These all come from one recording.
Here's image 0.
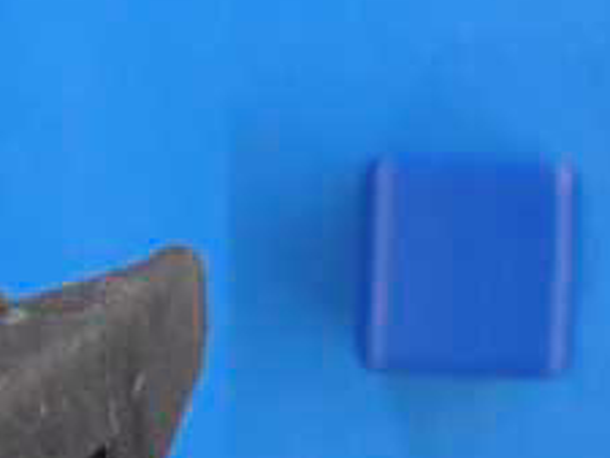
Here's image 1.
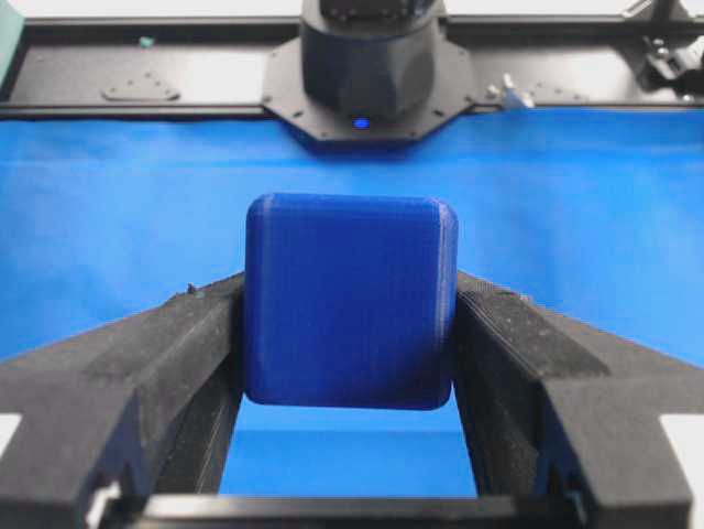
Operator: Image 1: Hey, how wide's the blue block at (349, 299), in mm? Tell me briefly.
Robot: Maybe 42 mm.
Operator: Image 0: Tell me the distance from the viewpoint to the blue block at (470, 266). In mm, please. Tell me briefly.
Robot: That's 316 mm.
